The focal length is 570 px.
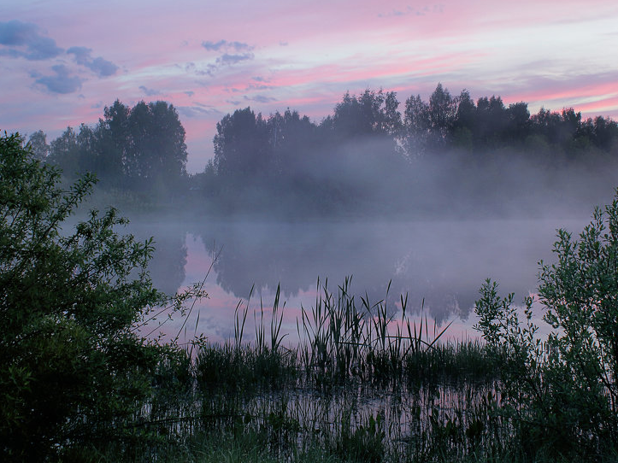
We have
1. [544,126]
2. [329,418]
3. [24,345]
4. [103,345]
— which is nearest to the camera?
[24,345]

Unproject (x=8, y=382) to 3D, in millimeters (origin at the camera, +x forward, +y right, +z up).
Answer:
(3031, -1608, -806)

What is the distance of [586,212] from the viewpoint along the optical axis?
56.2m

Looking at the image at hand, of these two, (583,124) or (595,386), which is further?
(583,124)

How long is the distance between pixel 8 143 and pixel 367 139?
63.0 m

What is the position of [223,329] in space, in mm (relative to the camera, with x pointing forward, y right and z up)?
(10296, -1551, -1777)

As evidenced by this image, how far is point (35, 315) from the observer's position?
347cm

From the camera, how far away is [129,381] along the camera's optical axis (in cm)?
394

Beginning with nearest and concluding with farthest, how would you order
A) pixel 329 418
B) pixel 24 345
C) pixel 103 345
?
1. pixel 24 345
2. pixel 103 345
3. pixel 329 418

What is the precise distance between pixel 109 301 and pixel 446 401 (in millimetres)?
4358

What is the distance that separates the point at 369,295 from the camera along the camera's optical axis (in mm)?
15356

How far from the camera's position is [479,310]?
15.3ft

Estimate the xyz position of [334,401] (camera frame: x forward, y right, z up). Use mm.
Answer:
(6690, 304, -2001)

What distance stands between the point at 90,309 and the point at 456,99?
2579 inches

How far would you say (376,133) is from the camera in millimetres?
66332

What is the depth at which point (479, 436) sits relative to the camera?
4.98m

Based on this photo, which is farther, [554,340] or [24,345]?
[554,340]

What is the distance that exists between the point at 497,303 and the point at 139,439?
9.70 feet

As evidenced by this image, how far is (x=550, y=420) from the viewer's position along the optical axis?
4.17 m

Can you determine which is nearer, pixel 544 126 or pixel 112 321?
pixel 112 321

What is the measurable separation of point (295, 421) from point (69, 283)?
2.47 metres

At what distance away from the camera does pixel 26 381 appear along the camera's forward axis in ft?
9.90

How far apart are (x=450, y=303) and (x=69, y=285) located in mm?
11637
